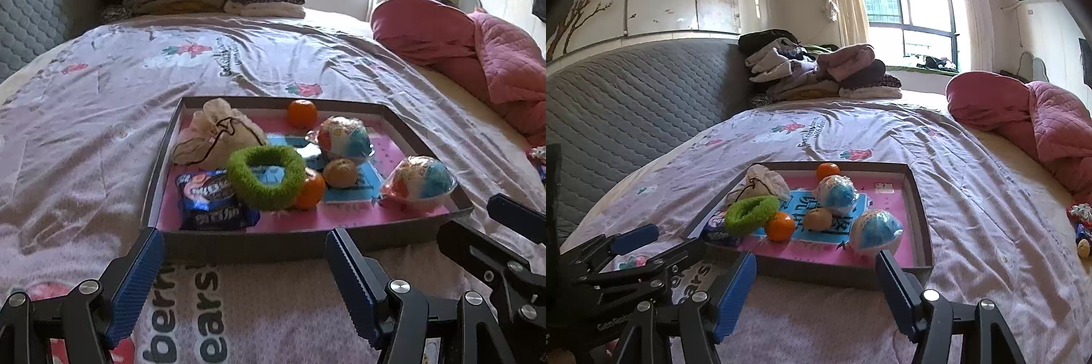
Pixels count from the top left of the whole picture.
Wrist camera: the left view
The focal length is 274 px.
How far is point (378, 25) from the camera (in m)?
0.802
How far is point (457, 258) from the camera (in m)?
0.094
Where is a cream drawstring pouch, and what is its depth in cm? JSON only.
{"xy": [217, 137], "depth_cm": 25.9}
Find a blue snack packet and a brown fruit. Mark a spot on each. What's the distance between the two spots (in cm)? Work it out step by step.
Blue snack packet: at (214, 199), depth ≈ 20.4 cm
Brown fruit: at (339, 173), depth ≈ 24.5 cm
Gap in the image plane ≈ 11.2 cm
Depth gap = 24.5 - 20.4 = 4.1 cm
Straight-line distance = sqrt(gap in the image plane^2 + depth gap^2) = sqrt(11.2^2 + 4.1^2) = 11.9 cm
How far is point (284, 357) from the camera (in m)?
0.134
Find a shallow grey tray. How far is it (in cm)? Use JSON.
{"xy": [397, 122], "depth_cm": 34.3}
